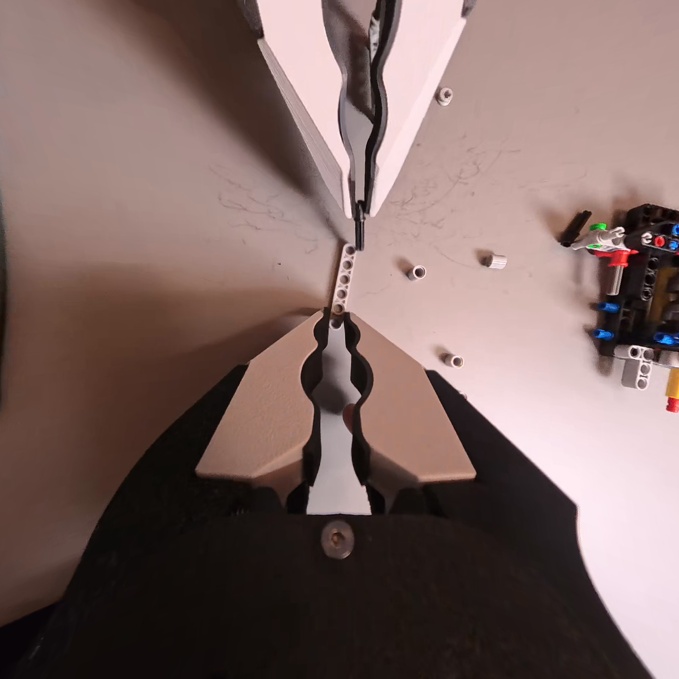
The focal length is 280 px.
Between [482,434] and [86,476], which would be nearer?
[482,434]

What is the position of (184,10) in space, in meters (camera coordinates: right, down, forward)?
(-0.080, -0.171, 0.148)

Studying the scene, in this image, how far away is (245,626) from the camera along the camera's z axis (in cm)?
4.0

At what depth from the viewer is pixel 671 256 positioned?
162 millimetres

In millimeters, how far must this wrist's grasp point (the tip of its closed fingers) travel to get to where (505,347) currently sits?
99

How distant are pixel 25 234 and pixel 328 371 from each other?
16.6 centimetres

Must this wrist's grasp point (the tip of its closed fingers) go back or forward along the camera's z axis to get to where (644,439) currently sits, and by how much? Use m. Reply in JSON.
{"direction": "forward", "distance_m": 0.021}

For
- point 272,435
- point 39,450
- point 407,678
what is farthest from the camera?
point 39,450

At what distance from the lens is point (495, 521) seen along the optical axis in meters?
0.056

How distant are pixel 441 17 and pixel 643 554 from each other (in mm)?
288

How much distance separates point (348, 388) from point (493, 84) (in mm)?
193

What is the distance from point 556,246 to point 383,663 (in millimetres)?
203

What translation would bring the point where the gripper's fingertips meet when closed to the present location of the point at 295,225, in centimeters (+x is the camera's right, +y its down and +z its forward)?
(-2.4, -4.7, 0.1)

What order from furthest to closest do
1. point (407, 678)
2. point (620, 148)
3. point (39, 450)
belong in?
point (620, 148) > point (39, 450) > point (407, 678)

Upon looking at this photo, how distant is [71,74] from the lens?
5.63 inches

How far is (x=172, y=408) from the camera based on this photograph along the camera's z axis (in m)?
0.149

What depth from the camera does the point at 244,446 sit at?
0.070m

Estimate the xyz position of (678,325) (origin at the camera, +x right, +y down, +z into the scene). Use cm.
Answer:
(18.1, -0.7, 15.2)

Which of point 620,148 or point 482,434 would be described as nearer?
point 482,434

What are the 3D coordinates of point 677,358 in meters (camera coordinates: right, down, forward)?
(0.176, 0.010, 0.149)

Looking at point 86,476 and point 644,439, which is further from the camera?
point 644,439

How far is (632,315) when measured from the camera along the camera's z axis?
16.3 cm

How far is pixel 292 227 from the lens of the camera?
0.154 meters

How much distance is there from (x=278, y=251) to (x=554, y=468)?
0.202 meters

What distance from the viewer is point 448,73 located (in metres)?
0.161

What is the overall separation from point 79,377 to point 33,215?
8.4 cm

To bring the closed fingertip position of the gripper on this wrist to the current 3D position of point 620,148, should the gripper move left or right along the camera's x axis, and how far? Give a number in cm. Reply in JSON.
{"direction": "right", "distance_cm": 16.8}
